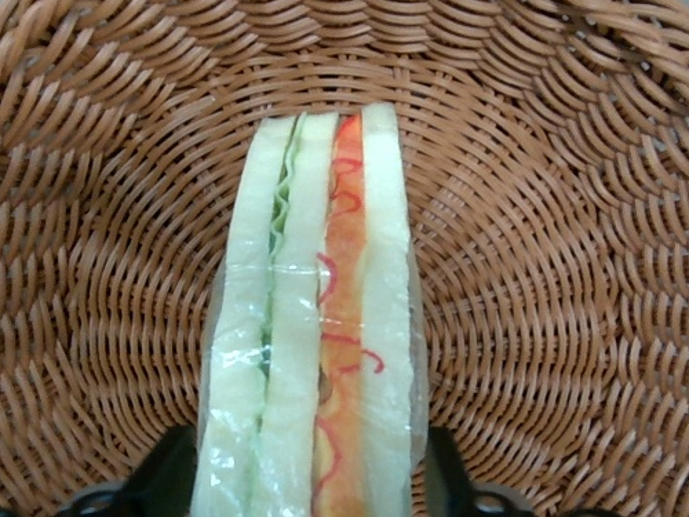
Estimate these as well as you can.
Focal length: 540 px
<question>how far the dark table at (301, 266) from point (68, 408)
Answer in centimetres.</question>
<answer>not in the image</answer>
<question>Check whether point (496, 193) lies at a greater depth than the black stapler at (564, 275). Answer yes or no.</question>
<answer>black stapler not found</answer>
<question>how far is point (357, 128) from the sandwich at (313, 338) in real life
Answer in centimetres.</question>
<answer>around 7.1 centimetres</answer>
